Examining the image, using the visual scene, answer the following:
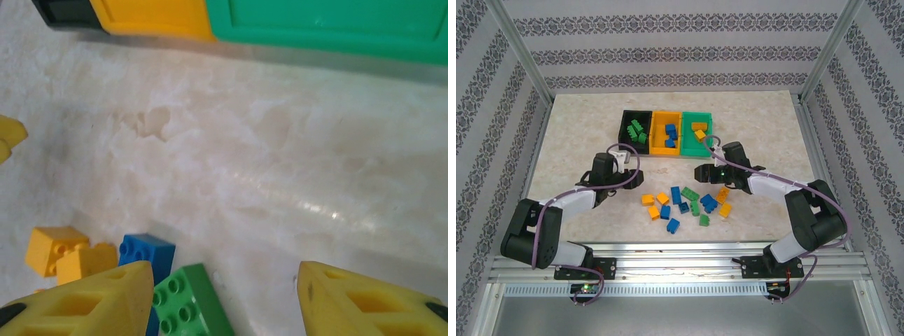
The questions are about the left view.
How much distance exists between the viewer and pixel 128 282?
0.07 meters

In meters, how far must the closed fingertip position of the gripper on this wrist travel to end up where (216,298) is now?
0.08

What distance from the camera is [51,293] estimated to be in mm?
69

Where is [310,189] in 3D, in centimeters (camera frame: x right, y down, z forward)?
(4.5, 1.0, 14.5)

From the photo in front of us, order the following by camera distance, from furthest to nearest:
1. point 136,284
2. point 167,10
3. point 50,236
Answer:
point 50,236
point 167,10
point 136,284

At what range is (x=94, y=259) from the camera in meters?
0.20

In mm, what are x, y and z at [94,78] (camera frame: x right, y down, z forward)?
(-135, -96, 283)

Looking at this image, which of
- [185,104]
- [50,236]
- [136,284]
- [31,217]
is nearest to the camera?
[136,284]

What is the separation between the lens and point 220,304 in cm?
16.2

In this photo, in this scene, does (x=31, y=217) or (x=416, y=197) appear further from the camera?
(x=31, y=217)

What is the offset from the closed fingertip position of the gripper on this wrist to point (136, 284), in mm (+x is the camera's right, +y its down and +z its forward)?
(-25, -3, -16)

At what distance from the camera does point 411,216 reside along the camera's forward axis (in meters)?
0.12

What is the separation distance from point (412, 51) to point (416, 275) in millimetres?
90

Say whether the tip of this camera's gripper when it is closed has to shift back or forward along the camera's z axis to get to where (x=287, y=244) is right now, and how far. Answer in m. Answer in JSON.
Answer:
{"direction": "forward", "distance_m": 0.053}

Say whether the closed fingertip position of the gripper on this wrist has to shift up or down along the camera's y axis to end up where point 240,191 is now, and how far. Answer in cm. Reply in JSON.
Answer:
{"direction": "up", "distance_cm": 2.3}

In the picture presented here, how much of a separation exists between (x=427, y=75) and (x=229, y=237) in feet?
0.42

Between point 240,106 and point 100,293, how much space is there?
13.6cm

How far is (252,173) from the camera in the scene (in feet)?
0.54

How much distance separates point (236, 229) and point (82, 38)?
289 mm

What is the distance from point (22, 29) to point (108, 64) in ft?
0.91

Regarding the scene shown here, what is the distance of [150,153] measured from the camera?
0.712 feet

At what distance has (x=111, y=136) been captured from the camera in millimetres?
250

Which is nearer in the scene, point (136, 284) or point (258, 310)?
point (136, 284)

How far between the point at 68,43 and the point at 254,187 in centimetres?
31.1

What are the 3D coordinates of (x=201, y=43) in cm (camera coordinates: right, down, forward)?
(-1.7, -9.5, 20.5)

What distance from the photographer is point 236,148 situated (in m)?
0.17

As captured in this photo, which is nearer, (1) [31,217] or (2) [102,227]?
(2) [102,227]
